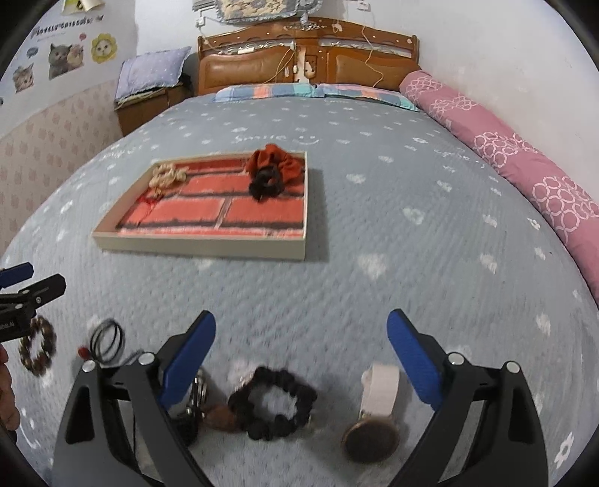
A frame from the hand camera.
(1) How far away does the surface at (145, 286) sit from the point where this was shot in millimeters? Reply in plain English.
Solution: The distance from the camera to the surface at (145, 286) comes out to 229 mm.
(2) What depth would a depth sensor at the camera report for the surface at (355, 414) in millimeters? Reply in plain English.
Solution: Looking through the camera, the surface at (355, 414) is about 147 mm away.
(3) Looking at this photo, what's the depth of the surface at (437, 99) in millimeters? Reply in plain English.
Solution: The surface at (437, 99) is at a depth of 942 mm.
